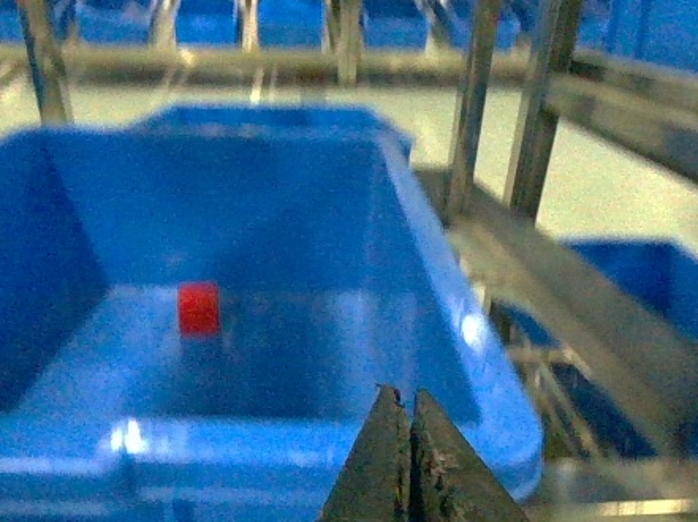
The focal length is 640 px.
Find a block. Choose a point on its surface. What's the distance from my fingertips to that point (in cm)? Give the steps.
Where the fingertips would meet: pixel (400, 408), depth ≈ 10.1 cm
Block: pixel (198, 307), depth ≈ 56.2 cm
Ahead = object depth − fingertip depth = 56.2 − 10.1 = 46.1 cm
Right of the fingertips ≈ -13.8 cm
Down from the fingertips ≈ 1.5 cm
Total distance = √(ahead² + right² + down²) = √(46.1² + (-13.8)² + 1.5²) = 48.1 cm
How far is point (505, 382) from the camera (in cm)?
20.7
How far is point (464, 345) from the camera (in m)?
0.227
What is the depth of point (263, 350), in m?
0.556
